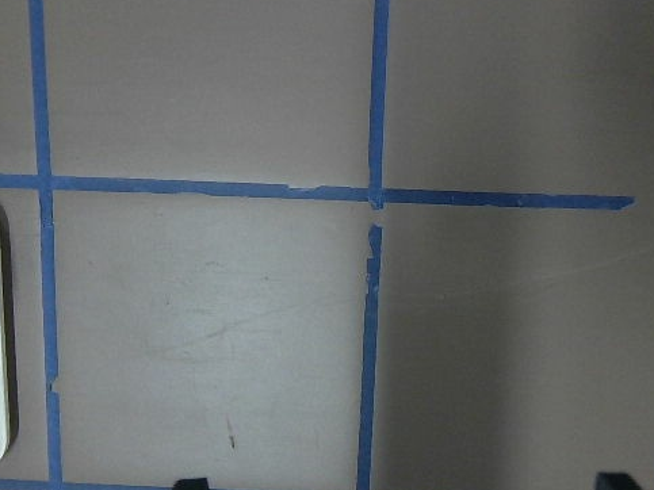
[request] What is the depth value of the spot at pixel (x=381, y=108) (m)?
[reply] Roughly 0.447m.
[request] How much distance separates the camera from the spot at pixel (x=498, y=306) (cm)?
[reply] It's 46.2cm away.
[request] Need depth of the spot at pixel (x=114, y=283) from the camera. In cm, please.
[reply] Roughly 47.4cm from the viewpoint.
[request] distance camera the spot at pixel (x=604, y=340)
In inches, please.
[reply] Roughly 18.2in.
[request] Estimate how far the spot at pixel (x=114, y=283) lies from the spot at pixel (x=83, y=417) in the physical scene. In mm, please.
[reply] My estimate is 111mm.
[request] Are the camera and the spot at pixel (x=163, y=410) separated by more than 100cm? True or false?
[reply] false
